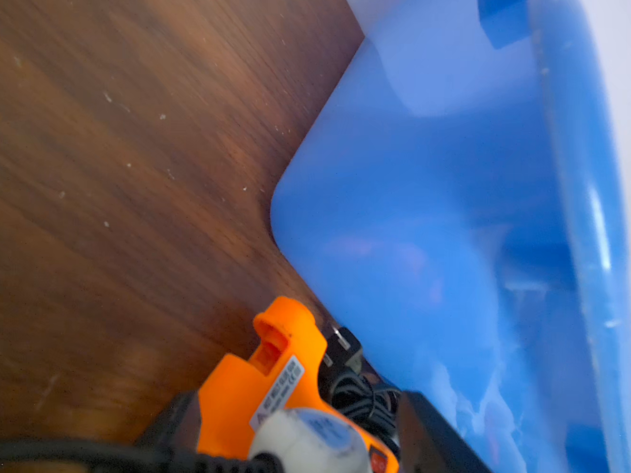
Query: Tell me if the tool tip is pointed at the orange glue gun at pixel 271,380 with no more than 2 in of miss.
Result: Yes.
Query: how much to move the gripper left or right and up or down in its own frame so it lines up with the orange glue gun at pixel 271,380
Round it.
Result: Left: 1 cm; down: 2 cm.
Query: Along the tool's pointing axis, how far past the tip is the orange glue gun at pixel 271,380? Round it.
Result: 2 cm.
